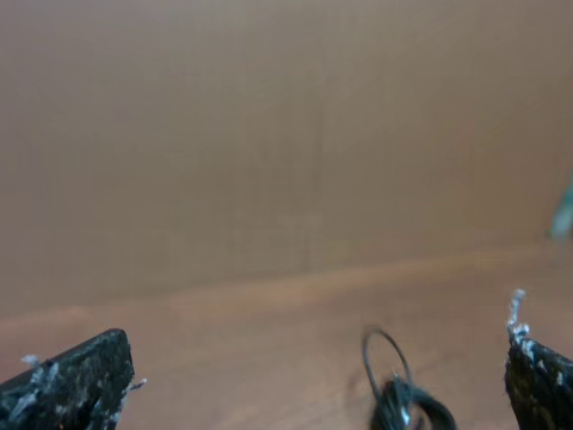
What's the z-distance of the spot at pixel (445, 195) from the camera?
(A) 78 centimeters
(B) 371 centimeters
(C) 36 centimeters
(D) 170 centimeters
(A) 78 centimeters
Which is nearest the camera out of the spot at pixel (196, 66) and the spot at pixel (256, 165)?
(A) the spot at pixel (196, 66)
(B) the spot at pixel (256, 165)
(A) the spot at pixel (196, 66)
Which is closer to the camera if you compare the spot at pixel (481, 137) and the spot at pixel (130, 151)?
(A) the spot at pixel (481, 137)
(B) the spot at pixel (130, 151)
(B) the spot at pixel (130, 151)
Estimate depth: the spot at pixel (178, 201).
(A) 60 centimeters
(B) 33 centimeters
(A) 60 centimeters
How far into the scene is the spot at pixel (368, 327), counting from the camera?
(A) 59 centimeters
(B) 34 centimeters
(A) 59 centimeters
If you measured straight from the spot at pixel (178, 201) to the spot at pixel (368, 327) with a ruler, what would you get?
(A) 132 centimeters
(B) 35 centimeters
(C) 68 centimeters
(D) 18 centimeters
(B) 35 centimeters
